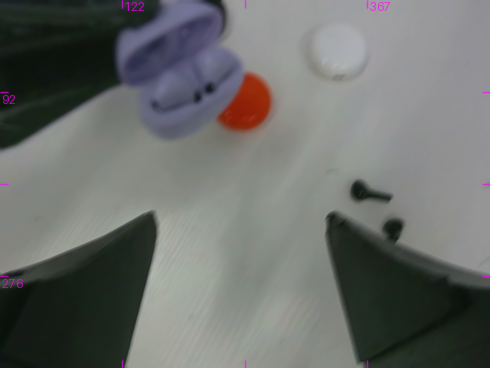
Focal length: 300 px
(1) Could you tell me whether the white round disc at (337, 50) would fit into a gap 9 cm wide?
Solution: Yes
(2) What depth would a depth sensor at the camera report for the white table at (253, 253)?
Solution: Around 23.4 cm
